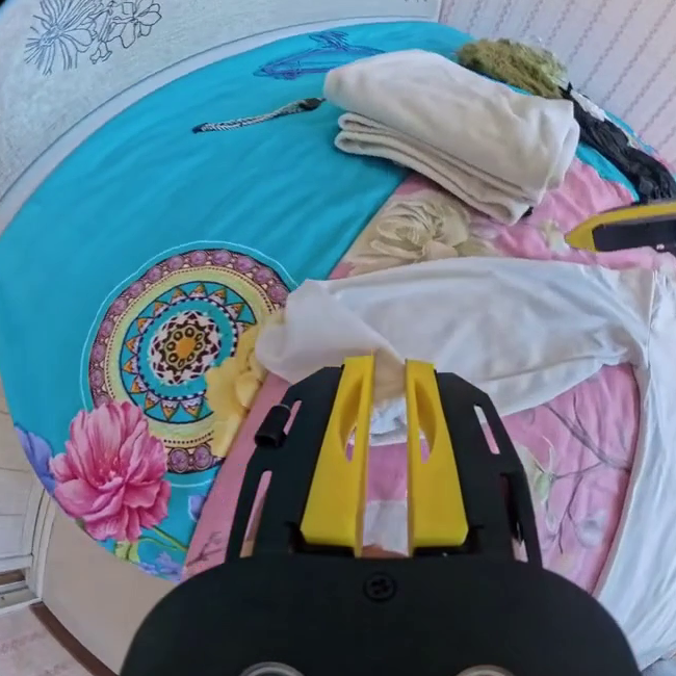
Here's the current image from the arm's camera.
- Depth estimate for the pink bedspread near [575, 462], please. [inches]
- approx. 8.1 in
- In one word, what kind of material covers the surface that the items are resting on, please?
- Fabric
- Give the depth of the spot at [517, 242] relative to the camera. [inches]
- approx. 12.8 in
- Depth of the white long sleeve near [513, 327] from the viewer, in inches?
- approx. 10.0 in
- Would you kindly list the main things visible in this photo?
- Folded white cloth, white garment, patterned fabrics, black and yellow grippers
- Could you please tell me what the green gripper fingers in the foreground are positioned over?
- The gripper fingers are yellow, not green, and they are positioned over the edge of a white cloth.
